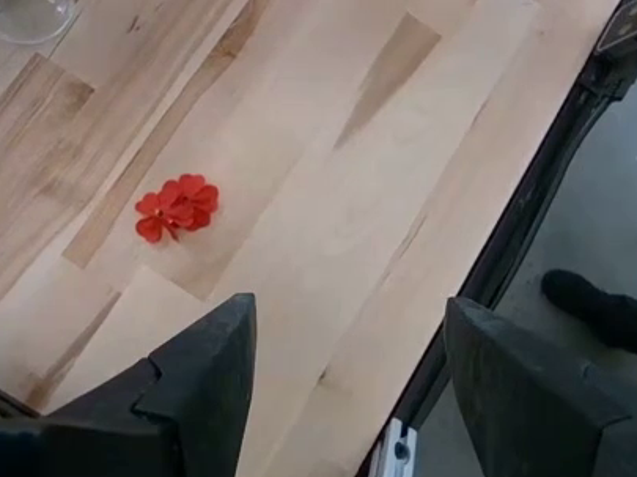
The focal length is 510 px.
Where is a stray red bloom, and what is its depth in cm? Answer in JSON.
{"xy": [180, 207], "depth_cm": 31.6}
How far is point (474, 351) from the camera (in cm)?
9.3
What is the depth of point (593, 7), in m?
0.387
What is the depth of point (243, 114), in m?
0.337
